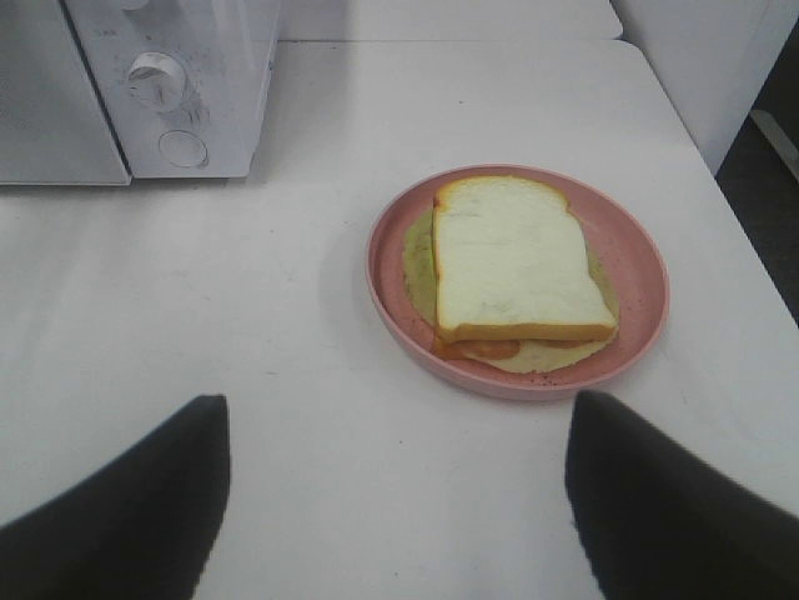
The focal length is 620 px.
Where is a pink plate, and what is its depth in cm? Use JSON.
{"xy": [628, 253], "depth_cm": 46.1}
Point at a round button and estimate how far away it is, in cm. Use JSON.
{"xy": [181, 149], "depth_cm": 48.6}
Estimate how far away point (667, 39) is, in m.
0.637
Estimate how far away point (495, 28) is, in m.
0.708
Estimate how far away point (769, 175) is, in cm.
173.7
